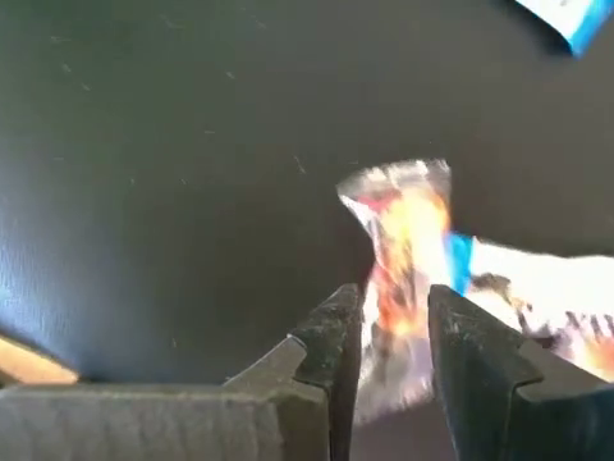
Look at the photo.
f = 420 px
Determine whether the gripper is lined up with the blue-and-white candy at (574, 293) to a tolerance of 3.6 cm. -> no
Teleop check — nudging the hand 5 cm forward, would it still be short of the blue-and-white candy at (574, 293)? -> no
